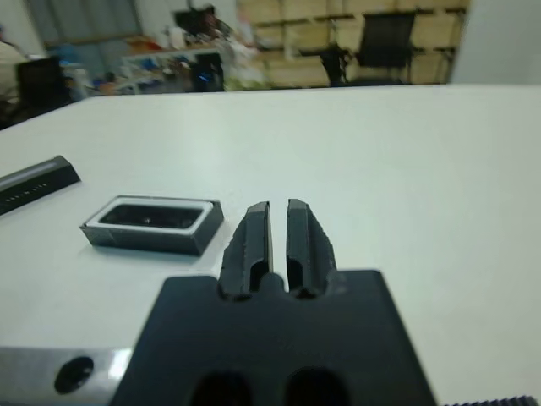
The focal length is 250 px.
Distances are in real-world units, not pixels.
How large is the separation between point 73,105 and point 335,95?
771 mm

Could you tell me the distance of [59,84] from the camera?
5.673ft

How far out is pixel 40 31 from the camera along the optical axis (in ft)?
9.46

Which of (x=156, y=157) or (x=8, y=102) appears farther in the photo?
(x=8, y=102)

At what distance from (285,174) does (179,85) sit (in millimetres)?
4007

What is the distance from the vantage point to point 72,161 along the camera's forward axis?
1.248 ft

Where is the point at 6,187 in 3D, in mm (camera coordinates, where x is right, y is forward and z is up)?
(-304, 270, 33)

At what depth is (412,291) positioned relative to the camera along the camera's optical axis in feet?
0.51

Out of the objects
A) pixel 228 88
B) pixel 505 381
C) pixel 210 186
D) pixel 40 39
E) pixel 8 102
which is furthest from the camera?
pixel 40 39

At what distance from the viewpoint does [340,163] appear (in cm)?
30.0

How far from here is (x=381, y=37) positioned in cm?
196.1

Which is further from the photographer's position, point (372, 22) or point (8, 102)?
point (372, 22)

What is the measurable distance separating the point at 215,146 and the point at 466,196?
0.32 m

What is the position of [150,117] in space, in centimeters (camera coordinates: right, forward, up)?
(-27.6, 53.9, 21.3)

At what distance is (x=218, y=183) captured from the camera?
0.29 metres

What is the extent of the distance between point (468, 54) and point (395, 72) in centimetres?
58.6

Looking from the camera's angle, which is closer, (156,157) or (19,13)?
(156,157)

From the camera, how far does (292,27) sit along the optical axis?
2.38 meters

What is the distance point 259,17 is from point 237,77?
664mm

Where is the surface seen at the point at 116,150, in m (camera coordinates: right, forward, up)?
(-0.262, 0.402, 0.107)

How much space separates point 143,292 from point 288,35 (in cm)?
290.2

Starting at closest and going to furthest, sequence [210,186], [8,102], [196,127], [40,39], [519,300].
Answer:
[519,300], [210,186], [196,127], [8,102], [40,39]

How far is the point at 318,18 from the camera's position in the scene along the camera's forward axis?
7.387ft
